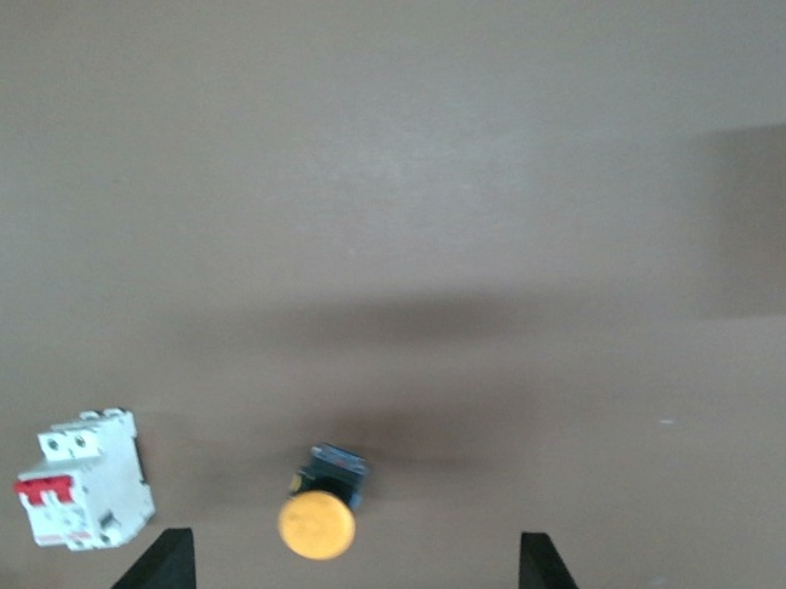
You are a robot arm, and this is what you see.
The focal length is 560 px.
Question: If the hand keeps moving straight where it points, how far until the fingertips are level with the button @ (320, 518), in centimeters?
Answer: Approx. 12.7 cm

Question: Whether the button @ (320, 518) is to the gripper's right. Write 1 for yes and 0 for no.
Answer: 0

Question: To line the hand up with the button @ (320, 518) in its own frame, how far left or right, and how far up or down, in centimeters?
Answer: 3.0 cm to the left and 4.8 cm down

